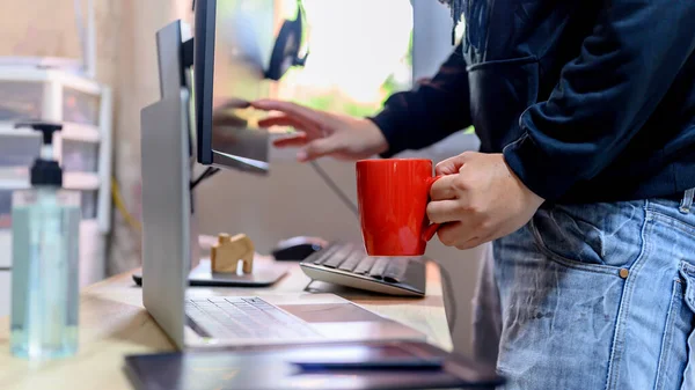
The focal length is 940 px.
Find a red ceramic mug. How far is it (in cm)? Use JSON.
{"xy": [395, 205], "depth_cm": 97.0}
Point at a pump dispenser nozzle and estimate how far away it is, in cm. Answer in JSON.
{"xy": [45, 161], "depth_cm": 82.3}
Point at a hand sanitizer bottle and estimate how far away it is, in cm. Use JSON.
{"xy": [45, 260], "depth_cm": 82.3}
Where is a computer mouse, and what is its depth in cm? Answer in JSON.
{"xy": [298, 248], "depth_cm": 160.2}
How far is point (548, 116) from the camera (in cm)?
95.0
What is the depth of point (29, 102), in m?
1.627
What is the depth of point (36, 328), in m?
0.826
